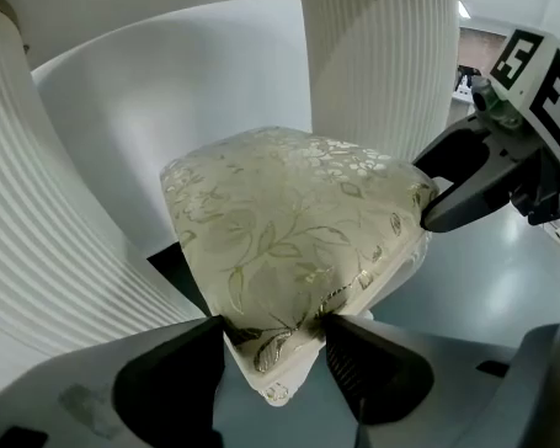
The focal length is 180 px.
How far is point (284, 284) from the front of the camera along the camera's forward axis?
9.4 centimetres

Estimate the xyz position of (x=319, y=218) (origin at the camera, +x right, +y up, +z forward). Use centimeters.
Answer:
(2.4, 0.3, 11.4)

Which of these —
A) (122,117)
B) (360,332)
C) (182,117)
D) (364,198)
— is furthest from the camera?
(182,117)

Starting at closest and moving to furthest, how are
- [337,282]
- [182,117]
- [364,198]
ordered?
[337,282] < [364,198] < [182,117]

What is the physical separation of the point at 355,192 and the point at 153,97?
20.06 inches

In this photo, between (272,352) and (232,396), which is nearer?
(272,352)

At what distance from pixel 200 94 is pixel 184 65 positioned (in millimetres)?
84

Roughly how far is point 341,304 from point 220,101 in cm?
55.7

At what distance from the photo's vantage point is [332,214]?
0.377 feet

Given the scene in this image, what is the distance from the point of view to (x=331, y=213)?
0.379 feet

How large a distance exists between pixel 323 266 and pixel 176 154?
52.9cm

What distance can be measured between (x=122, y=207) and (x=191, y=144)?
276 millimetres

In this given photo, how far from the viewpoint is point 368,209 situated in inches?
4.62

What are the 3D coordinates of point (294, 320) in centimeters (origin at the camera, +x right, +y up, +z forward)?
(0.8, -4.7, 8.5)

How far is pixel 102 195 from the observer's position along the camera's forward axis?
0.382 meters

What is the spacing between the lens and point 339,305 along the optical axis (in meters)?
0.092

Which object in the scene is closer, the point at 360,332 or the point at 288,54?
the point at 360,332

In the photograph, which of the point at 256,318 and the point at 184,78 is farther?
the point at 184,78

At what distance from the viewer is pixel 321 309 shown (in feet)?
0.290

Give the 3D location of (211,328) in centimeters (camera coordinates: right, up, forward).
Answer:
(-3.1, -4.7, 7.4)

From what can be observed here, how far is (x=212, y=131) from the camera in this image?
486 mm

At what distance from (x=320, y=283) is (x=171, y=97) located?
0.534 metres

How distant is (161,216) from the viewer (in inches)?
21.13
